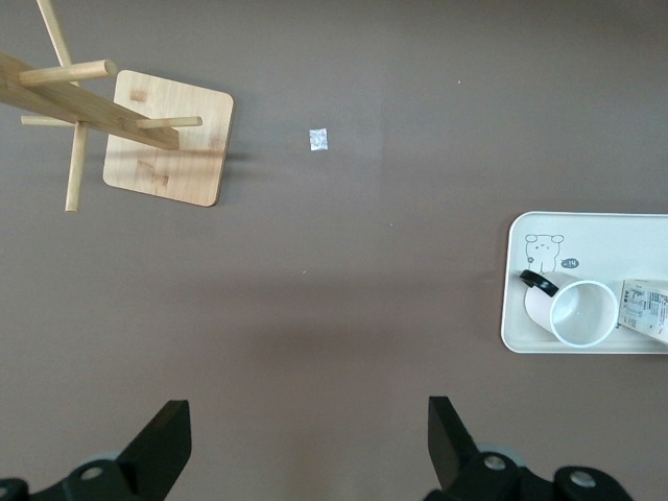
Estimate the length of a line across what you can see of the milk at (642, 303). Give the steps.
Real span: about 7.7 cm
Edges: (642, 280), (642, 333)
Span in pixels = 333 - 280 = 53 px
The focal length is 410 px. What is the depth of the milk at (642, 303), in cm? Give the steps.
Distance = focal length * real span / span in pixels = 410 * 7.7 / 53 = 59.6 cm
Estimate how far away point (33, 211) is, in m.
0.58
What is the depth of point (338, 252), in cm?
60.1
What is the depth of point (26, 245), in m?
0.59
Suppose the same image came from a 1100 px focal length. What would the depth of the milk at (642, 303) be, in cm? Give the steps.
Distance = focal length * real span / span in pixels = 1100 * 7.7 / 53 = 159.8 cm
